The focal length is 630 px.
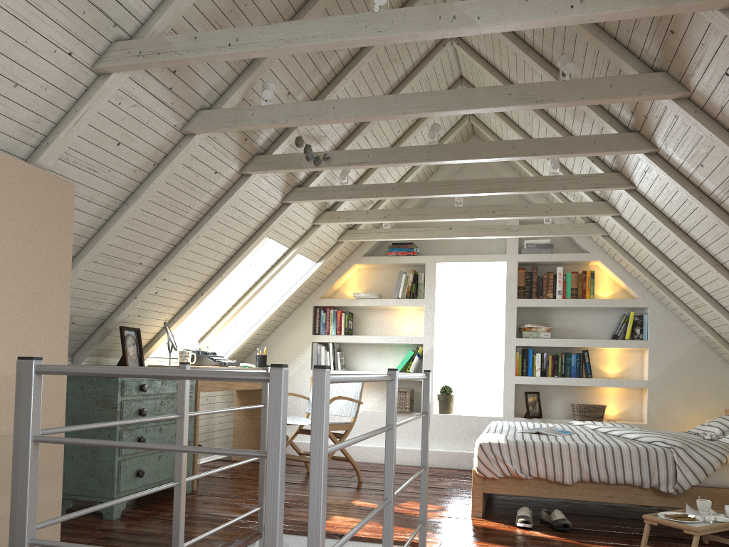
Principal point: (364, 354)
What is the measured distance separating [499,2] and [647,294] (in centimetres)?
371

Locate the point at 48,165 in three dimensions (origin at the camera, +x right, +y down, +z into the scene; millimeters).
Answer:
(-1222, -732, 2423)

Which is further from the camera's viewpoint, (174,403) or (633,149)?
(174,403)

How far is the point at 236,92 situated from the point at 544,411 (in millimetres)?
3746

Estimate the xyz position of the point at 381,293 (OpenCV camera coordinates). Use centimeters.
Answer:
(16, -57, 581)

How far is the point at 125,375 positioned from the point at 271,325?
168 inches

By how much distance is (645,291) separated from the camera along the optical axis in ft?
16.6

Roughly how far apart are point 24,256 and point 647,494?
3.15 meters

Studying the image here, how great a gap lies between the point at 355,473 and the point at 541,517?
1.77 meters

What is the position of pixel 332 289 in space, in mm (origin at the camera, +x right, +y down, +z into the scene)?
(-295, -608, 5824)

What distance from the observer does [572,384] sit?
5174mm

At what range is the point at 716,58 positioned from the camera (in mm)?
2037

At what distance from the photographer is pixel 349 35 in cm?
202

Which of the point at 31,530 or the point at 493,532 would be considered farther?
the point at 493,532

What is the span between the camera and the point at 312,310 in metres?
5.77

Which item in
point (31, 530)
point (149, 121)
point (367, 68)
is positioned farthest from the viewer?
point (367, 68)

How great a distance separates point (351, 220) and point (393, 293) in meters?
1.38

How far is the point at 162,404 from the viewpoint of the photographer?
11.9ft

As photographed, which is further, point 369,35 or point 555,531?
point 555,531

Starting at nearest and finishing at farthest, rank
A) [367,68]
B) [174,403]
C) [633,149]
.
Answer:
1. [633,149]
2. [367,68]
3. [174,403]

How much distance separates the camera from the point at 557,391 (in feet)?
17.7

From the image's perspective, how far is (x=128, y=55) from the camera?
7.29ft

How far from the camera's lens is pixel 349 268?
18.7ft
